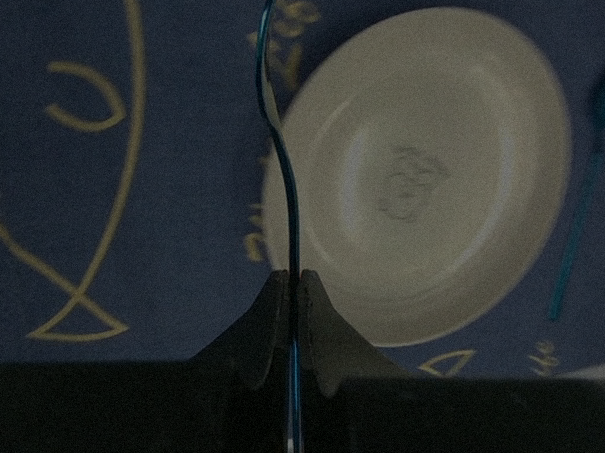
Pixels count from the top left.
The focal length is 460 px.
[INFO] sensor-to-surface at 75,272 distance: 235 mm
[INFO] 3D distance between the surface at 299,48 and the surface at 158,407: 230 mm
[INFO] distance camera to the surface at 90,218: 229 mm
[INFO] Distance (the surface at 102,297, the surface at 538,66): 276 mm
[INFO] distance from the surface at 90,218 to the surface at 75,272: 30 mm
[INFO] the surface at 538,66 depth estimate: 263 mm
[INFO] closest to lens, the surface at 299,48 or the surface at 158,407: the surface at 158,407
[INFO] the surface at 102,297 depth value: 244 mm
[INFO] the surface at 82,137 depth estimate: 215 mm
